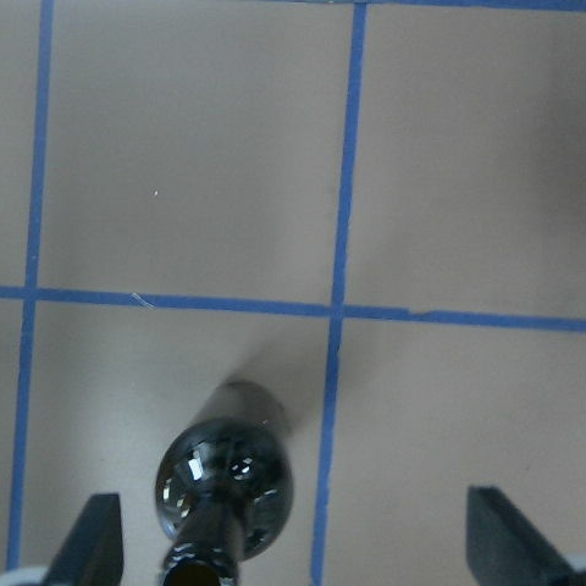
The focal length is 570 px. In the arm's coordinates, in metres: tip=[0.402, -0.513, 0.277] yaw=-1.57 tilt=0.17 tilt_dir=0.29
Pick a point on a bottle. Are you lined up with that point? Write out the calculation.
Bottle: pixel (225, 473)
Where the gripper would land: (283, 386)
Error right in the picture ≈ -0.029 m
Error up in the picture ≈ -0.022 m
Picture right, in the arm's axes = (cos(yaw), sin(yaw)) = (cos(-1.57), sin(-1.57)) = (0.001, -1.000)
Picture up, in the arm's axes = (-sin(yaw), cos(yaw)) = (1.000, 0.001)
Move = error right · picture right + error up · picture up = -0.029 · (0.001, -1.000) + (-0.022) · (1.000, 0.001) = (-0.022, 0.029) m
New position = tip + move = (0.402, -0.513) + (-0.022, 0.029) = (0.380, -0.484) m
Length of the move = √((-0.022)² + 0.029²) = 0.036 m
Lined up (within 0.02 m)? 0.036 ≥ 0.02, so no
